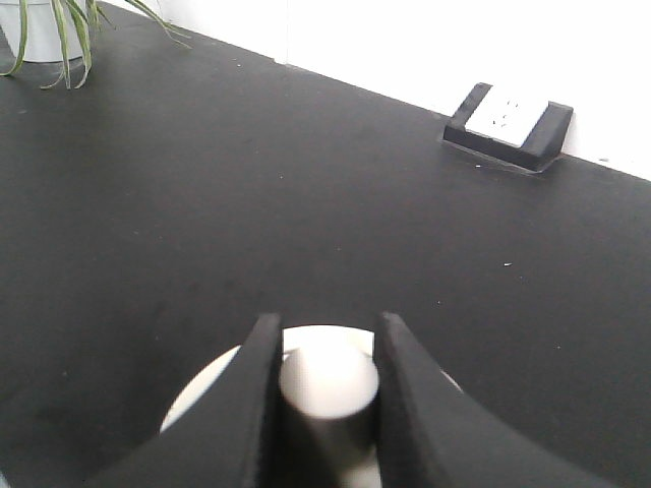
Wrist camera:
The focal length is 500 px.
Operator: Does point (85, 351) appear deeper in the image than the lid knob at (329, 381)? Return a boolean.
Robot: true
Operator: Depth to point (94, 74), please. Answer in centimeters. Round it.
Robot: 93 cm
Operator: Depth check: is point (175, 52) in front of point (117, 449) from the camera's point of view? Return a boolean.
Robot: false
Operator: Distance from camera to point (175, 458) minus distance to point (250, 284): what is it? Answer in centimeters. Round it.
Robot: -41 cm
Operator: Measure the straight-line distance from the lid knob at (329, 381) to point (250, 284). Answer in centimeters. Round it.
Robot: 38 cm
